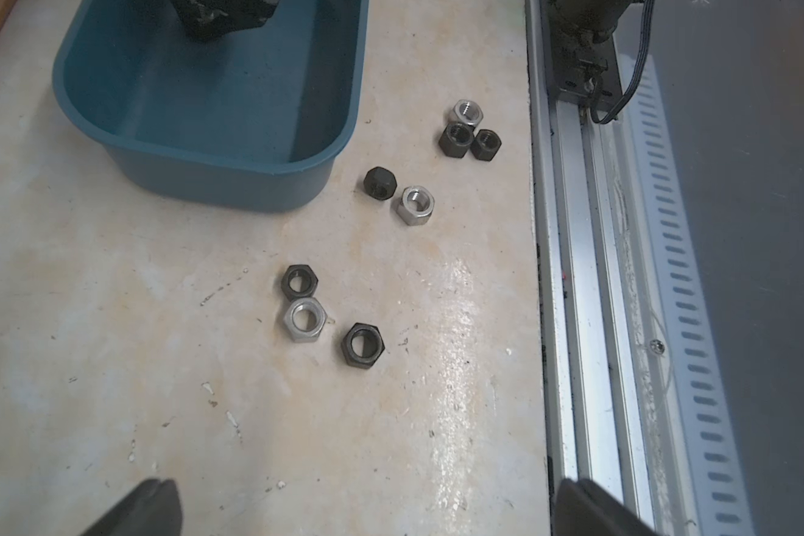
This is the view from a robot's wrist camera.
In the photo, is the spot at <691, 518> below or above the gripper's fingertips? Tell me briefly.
The spot at <691, 518> appears below the gripper's fingertips in the photo.

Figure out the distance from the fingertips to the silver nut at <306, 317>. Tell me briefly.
Looks like 16.2 centimeters.

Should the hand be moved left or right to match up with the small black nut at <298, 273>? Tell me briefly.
I'd say left.

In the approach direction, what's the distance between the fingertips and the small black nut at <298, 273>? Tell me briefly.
16.4 centimeters along the approach axis.

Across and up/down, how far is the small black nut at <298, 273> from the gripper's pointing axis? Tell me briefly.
It's 3.5 centimeters left and 3.7 centimeters down.

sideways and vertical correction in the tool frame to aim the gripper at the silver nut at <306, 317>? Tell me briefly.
It's 3.0 centimeters left and 5.7 centimeters down.

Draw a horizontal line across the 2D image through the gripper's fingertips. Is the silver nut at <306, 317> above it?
Yes.

